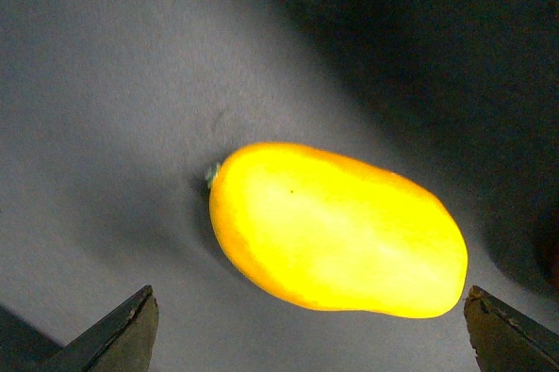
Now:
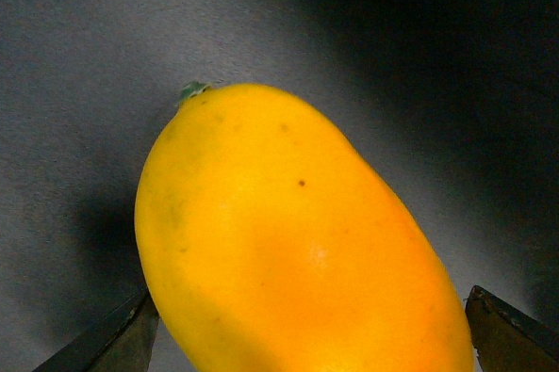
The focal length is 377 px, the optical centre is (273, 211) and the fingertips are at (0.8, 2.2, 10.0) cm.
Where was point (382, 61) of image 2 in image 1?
[357, 74]
